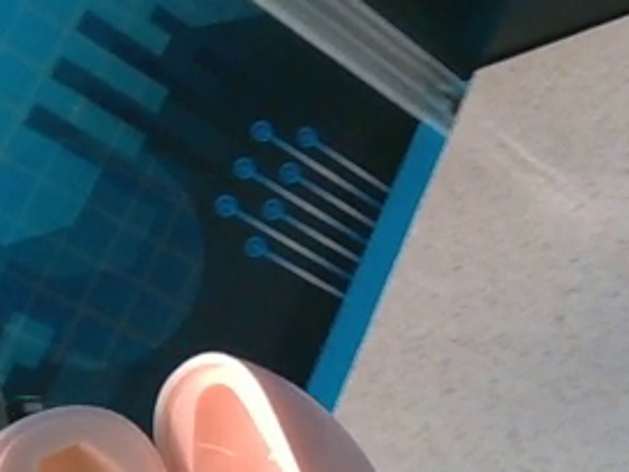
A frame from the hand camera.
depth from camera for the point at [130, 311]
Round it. Approx. 0.73 m
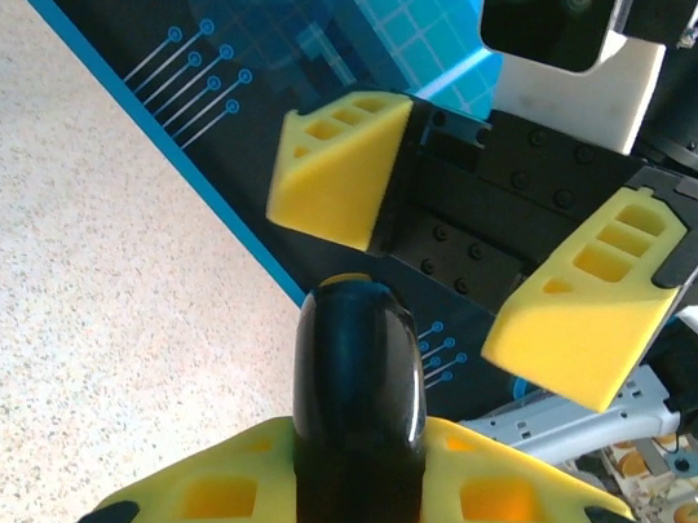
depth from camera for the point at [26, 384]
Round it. Approx. 0.33 m
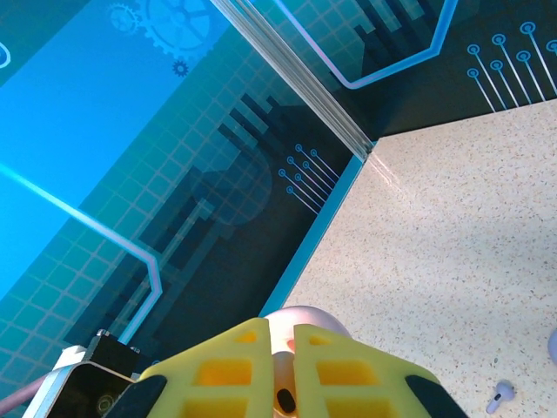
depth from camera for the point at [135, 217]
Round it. Approx. 0.62 m
